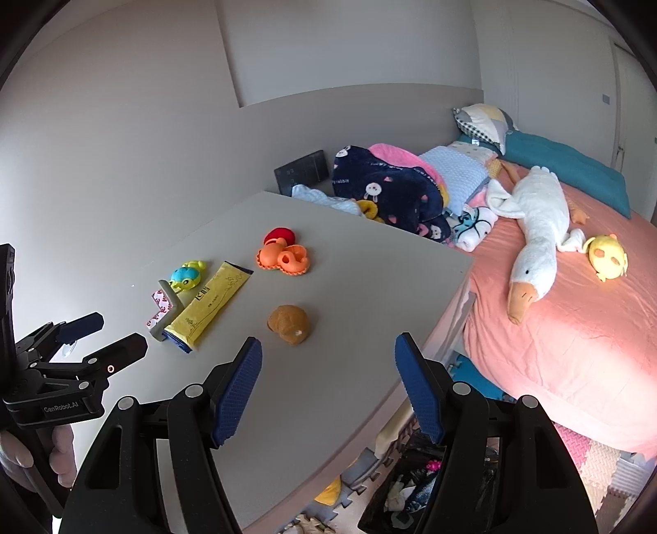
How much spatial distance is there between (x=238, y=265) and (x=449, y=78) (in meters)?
1.690

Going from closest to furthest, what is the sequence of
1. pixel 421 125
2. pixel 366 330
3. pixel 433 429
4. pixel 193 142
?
pixel 433 429 → pixel 366 330 → pixel 193 142 → pixel 421 125

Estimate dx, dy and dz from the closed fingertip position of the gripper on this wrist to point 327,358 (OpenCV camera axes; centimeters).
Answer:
(-0.2, 4.3, 10.5)

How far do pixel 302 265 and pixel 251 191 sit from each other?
34.4 cm

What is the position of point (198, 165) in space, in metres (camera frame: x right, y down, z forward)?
(-0.270, -0.230, 0.437)

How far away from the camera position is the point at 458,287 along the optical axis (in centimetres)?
26.9

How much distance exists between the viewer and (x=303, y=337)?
247mm

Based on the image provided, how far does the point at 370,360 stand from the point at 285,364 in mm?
83

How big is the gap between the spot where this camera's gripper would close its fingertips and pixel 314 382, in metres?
0.109

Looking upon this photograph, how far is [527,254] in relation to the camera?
21.34 inches

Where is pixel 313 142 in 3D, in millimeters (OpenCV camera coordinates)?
(-40, -369, 626)

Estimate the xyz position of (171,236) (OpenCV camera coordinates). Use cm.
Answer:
(-33.4, -8.4, 45.7)

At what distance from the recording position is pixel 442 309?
0.252 m

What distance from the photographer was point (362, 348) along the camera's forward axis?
0.236 meters

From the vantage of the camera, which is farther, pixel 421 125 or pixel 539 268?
pixel 421 125

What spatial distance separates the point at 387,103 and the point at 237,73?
0.604 meters

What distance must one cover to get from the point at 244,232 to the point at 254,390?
305 mm

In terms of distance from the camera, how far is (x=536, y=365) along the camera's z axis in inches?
21.49

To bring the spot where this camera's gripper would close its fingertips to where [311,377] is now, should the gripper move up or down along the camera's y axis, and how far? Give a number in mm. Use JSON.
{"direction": "down", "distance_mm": 58}

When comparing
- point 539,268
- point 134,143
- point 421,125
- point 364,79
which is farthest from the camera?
point 421,125

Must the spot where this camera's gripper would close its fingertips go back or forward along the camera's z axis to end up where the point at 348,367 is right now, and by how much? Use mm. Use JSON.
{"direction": "forward", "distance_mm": 96}

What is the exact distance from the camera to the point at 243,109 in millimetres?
446

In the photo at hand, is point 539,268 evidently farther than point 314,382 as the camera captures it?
Yes

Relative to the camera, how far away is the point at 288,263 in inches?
12.52

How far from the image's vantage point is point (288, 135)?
0.563m

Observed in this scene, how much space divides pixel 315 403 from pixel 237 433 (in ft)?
0.260

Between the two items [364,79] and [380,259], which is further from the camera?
[364,79]
